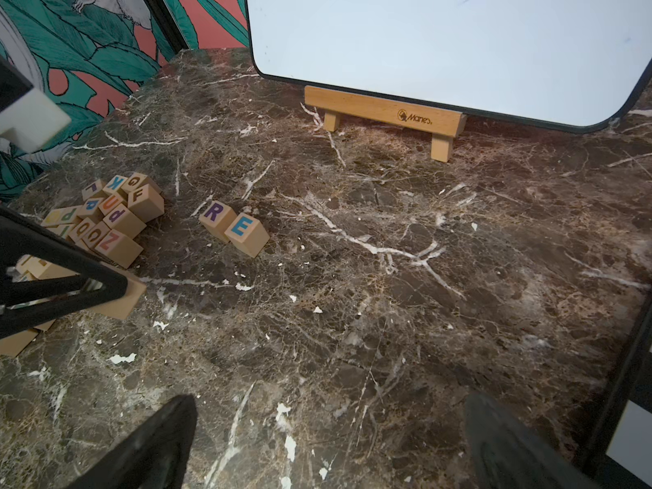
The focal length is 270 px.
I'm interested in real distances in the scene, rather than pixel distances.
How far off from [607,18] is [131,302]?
1.309 ft

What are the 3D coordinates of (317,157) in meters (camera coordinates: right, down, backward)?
(-0.012, -0.108, -0.372)

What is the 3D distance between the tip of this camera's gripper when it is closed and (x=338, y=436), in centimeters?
12.9

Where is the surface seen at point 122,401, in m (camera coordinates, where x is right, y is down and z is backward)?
(-0.188, 0.135, -0.249)

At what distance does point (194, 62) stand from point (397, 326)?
744 mm

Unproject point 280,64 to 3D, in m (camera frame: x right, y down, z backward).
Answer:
(-0.064, -0.232, -0.386)

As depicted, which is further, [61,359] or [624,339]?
[61,359]

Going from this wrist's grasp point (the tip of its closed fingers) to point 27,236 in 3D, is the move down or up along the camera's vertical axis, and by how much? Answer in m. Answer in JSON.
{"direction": "up", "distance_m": 0.057}

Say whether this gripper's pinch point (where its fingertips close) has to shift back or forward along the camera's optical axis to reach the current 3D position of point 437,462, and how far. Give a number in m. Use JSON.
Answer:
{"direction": "forward", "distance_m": 0.083}

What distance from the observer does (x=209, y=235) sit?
34.1 centimetres

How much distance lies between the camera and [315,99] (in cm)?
35.7

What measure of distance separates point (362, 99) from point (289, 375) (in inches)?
11.10

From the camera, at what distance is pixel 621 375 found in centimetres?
16.7

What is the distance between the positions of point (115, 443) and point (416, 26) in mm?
447

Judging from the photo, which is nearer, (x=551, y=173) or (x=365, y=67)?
(x=551, y=173)

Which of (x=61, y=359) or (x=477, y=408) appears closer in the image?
(x=477, y=408)

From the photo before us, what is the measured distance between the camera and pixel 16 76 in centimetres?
15.3

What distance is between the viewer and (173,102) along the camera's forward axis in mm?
576

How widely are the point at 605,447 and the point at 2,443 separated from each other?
0.477 metres

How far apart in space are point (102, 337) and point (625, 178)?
54.0 cm

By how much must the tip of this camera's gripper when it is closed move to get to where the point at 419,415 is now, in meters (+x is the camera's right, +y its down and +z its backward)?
(0.066, 0.061, -0.099)

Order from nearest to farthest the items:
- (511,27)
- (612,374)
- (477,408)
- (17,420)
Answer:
(477,408)
(612,374)
(511,27)
(17,420)

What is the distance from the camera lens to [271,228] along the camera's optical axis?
324 mm

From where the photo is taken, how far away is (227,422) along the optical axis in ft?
0.719

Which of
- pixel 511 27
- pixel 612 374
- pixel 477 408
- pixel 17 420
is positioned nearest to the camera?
pixel 477 408

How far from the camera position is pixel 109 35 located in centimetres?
60.2

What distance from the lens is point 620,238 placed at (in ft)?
0.746
